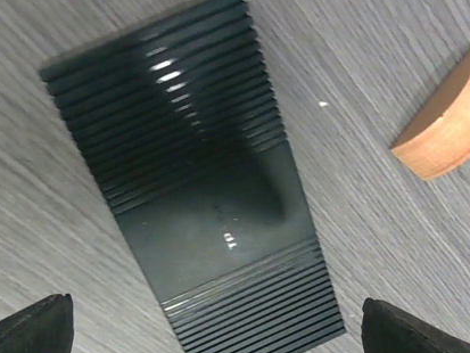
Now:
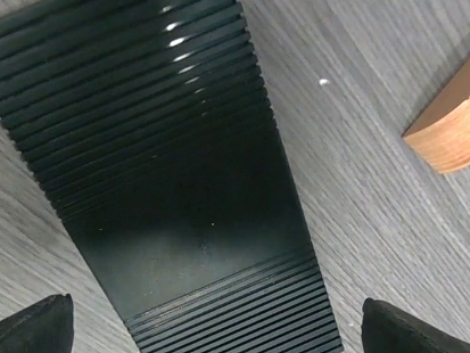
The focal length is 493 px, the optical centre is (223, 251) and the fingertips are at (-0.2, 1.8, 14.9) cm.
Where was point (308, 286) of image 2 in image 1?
[313, 274]
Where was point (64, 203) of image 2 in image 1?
[118, 201]
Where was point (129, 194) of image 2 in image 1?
[168, 194]
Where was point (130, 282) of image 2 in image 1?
[167, 270]
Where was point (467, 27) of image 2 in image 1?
[439, 59]
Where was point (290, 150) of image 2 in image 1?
[297, 160]
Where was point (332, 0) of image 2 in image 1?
[328, 38]
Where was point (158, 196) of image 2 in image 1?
[192, 196]
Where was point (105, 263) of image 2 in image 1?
[147, 253]
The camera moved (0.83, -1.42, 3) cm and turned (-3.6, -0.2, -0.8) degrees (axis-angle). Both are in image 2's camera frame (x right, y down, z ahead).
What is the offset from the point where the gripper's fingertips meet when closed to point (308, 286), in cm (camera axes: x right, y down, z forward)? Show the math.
Match in image 1: (313, 274)
Lens distortion: small
Corrected for the turn = (313, 274) rotated by (3.6, 0.2, 0.8) degrees = (315, 244)
Parallax in y = 244 - 286 = -42 px
Pixels from centre = 244 - 251 = -7 px
Depth = (focal length * move down - pixels from centre * move ahead) / parallax = (493 * (-1.42) - (-7) * 3) / (-42) = (-700.06 - (-21)) / (-42) = -679.06 / (-42) = 16.2 cm
Right of the camera = (x - centre x) * depth / focal length = (308 - 223) * 16.2 / 493 = 2.8 cm
Down from the camera = (y - centre y) * depth / focal length = (286 - 251) * 16.2 / 493 = 1.2 cm
From the fingertips = (right, down, depth) - fingertips = (2.8, 1.2, 16.2) - (-0.2, 1.8, 14.9) = (3.0, -0.6, 1.3) cm
Between the fingers? maybe
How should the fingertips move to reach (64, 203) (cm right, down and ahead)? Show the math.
Match in image 1: (118, 201)
Lens distortion: small
Corrected for the turn = (118, 201) rotated by (3.6, 0.2, 0.8) degrees = (120, 168)
Parallax in x = 120 - 64 = 56 px
Pixels from centre = 120 - 223 = -103 px
Depth = (focal length * move right - pixels from centre * move ahead) / parallax = (493 * 0.83 - (-103) * 3) / 56 = (409.19 - (-309)) / 56 = 718.19 / 56 = 12.8 cm
Right of the camera = (x - centre x) * depth / focal length = (64 - 223) * 12.8 / 493 = -4.1 cm
Down from the camera = (y - centre y) * depth / focal length = (203 - 251) * 12.8 / 493 = -1.2 cm
From the fingertips = (right, down, depth) - fingertips = (-4.1, -1.2, 12.8) - (-0.2, 1.8, 14.9) = (-3.9, -3.0, -2.1) cm
Between the fingers? no
